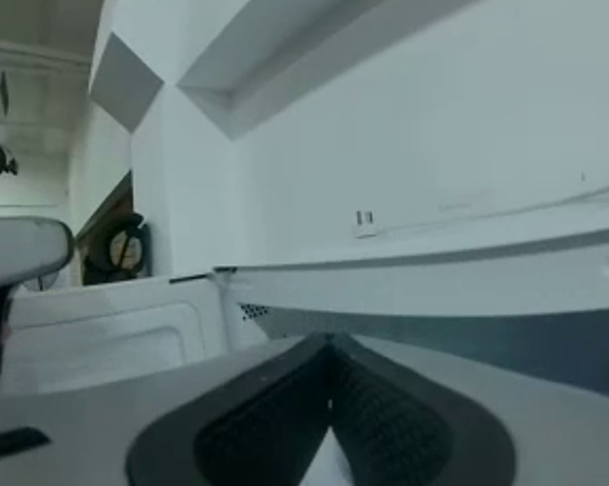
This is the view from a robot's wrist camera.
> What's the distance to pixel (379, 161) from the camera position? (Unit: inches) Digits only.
20.3
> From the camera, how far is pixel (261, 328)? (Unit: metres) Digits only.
0.303
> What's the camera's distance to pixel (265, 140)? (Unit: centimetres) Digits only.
74.6
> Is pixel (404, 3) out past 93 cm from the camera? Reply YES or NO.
NO
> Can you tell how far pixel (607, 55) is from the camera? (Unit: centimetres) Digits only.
23.9
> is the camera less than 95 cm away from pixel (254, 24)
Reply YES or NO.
YES
